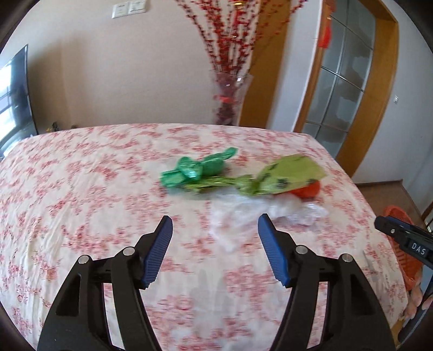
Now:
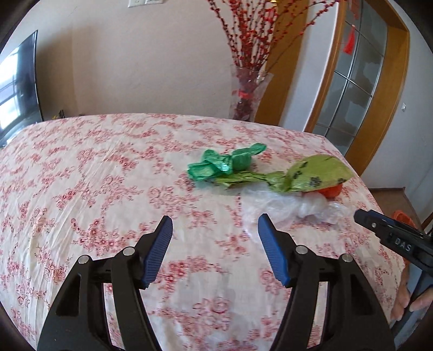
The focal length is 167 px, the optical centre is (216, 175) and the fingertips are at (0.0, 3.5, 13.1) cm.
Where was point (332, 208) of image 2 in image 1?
[307, 209]
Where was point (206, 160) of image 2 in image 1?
[178, 167]
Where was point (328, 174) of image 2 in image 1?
[297, 175]
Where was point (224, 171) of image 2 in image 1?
[191, 178]
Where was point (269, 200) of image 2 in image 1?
[238, 203]
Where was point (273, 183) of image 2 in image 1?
[241, 186]
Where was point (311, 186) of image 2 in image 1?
[278, 188]
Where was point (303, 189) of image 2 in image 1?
[271, 191]
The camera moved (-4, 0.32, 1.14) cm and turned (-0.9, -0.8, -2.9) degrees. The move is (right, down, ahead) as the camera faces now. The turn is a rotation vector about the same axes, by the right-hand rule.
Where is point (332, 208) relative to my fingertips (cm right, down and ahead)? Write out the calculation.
Match in image 1: (307, 209)
Lens distortion: too large to triangulate
Depth by eye: about 19.9 cm
Right of the camera: about 17.1 cm
Down from the camera: about 4.9 cm
Offset = (right, down, depth) - fingertips = (17.1, 4.9, 19.9) - (0.0, 3.5, 13.1) = (17.1, 1.4, 6.8) cm
Would the fingertips close on that exact spot? no
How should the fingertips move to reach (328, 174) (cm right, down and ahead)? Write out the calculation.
Match in image 1: (297, 175)
Lens distortion: too large to triangulate
Depth by eye: about 18.3 cm
Right of the camera: about 14.7 cm
Down from the camera: about -0.2 cm
Offset = (right, down, depth) - fingertips = (14.7, -0.2, 18.3) - (0.0, 3.5, 13.1) = (14.7, -3.7, 5.2) cm
Would the fingertips close on that exact spot? no
